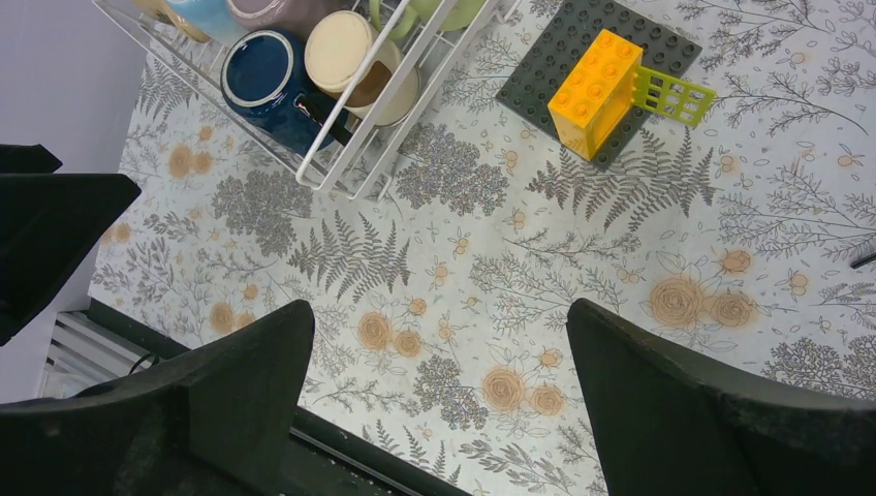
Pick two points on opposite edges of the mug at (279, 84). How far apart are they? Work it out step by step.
Actual span: about 7.6 cm
Edges: (253, 124), (303, 49)
Span in the image = sqrt((303 - 253)^2 + (124 - 49)^2) = 90 px
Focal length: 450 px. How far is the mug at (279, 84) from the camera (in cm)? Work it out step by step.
Distance = focal length * actual span / span in the image = 450 * 7.6 / 90 = 38.0 cm
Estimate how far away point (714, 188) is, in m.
0.370
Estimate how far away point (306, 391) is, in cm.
50.3
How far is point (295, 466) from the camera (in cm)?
50.2
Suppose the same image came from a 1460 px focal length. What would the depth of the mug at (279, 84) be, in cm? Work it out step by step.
Distance = focal length * actual span / span in the image = 1460 * 7.6 / 90 = 123.3 cm
